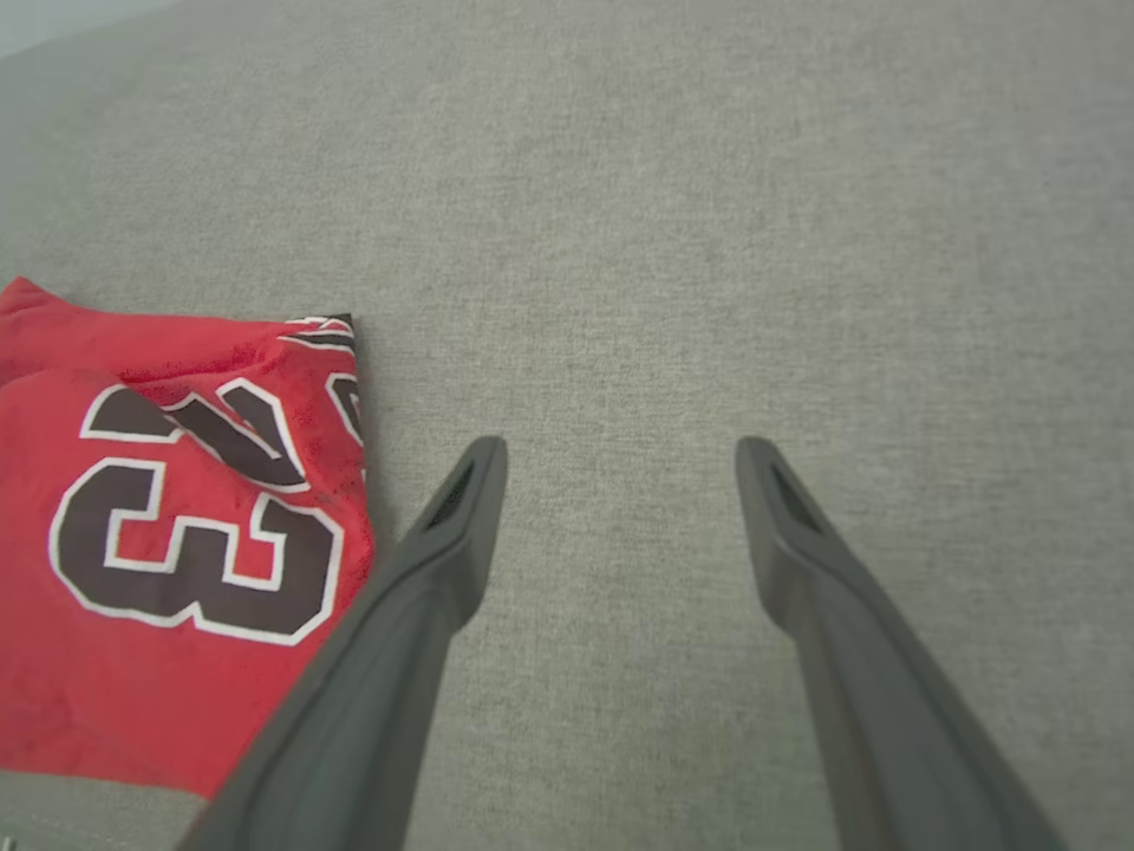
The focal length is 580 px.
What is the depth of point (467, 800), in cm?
15.4
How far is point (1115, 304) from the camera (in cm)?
16.3
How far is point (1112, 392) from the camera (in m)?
0.15
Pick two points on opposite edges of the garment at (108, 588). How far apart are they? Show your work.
Actual span: about 16.4 cm
Edge pixels: (99, 777), (123, 315)
Span in the image = sqrt((123 - 99)^2 + (777 - 315)^2) = 463 px
